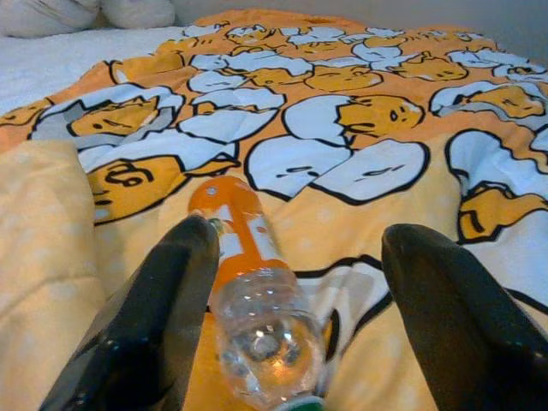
Q1. What's farther from the viewpoint: the point at <131, 34> or the point at <401, 102>?
A1. point at <131, 34>

Q2. Estimate how far from the lens the point at <120, 97> is. (in inches) Number only.
A2. 20.7

Q3. The point at <447, 192> nearer to the lens than the point at <266, 369>?
A3. No

